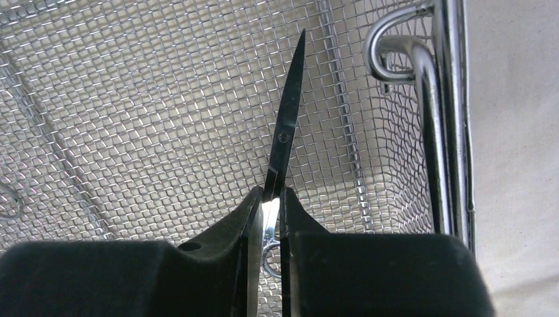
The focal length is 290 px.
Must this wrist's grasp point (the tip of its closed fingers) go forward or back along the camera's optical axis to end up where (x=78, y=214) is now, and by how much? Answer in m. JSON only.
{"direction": "forward", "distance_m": 0.021}

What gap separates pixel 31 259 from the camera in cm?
3.2

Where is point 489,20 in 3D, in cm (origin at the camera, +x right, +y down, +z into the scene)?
(8.8, -5.8, 12.1)

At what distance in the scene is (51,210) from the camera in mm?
170

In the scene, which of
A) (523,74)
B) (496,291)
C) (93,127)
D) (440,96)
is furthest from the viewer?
(496,291)

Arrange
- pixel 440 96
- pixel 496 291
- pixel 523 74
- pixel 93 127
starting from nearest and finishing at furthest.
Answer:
1. pixel 440 96
2. pixel 523 74
3. pixel 93 127
4. pixel 496 291

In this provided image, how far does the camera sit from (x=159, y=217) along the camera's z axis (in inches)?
6.60

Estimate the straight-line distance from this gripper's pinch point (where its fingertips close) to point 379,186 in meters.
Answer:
0.056

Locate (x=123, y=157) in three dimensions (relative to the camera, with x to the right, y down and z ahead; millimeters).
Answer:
(-88, 0, 155)

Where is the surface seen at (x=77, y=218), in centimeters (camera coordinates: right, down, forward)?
(-12.6, 3.7, 17.2)

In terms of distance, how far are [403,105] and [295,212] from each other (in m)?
0.075

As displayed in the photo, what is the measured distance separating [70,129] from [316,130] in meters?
0.130

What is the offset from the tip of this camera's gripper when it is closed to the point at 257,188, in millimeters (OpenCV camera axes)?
(-8, -4, -10)

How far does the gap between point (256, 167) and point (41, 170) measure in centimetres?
12.3

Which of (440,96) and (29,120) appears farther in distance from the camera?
(29,120)

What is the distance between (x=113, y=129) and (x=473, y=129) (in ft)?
0.599

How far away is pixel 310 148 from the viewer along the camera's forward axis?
0.147 metres

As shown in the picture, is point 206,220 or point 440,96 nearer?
point 440,96

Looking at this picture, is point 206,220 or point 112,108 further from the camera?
point 206,220

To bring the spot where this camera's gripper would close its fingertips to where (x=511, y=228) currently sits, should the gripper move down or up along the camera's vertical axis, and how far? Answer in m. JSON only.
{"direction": "down", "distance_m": 0.021}

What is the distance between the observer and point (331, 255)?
0.104 feet

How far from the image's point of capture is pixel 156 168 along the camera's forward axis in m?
0.156

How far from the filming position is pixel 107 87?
0.141 metres

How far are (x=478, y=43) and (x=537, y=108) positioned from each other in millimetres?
44

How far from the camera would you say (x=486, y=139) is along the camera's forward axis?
0.459ft

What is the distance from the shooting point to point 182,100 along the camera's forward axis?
0.141 metres

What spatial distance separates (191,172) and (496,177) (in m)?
0.161
